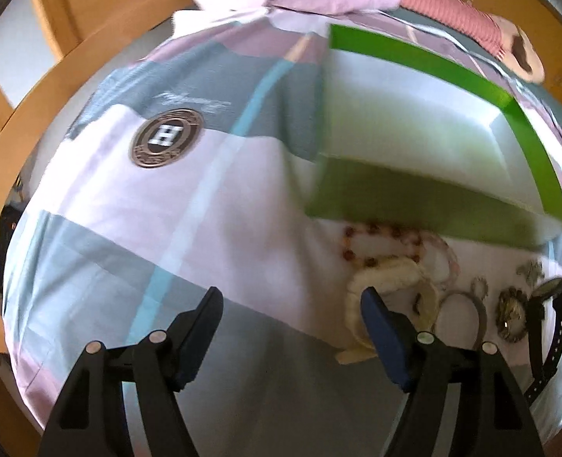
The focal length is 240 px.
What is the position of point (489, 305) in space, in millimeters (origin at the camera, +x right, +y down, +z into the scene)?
(182, 69, 143)

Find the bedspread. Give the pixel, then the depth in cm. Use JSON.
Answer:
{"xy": [142, 230], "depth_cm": 16.9}

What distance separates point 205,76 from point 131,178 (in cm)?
15.5

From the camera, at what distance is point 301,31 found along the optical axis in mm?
301

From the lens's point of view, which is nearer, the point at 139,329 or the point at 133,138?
the point at 139,329

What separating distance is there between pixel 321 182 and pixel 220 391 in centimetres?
14.6

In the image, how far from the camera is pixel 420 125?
216mm

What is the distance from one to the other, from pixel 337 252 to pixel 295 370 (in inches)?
3.34

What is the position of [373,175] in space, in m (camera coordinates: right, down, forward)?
(0.047, -0.027, 0.115)

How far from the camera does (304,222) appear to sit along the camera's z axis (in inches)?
6.69

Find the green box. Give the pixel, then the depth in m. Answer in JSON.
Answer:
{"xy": [415, 198], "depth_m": 0.127}

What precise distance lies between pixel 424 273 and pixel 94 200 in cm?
27.8

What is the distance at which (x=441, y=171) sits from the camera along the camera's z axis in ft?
0.63

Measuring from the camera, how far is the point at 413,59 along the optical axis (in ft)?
0.63

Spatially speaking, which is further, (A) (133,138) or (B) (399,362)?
(A) (133,138)

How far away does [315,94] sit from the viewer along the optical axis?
22.6 cm

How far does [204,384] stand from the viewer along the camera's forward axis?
12.8cm

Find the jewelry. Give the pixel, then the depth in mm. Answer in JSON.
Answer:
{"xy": [392, 272], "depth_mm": 126}

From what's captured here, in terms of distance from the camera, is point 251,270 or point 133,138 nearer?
point 251,270

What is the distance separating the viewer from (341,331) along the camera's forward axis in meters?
0.14
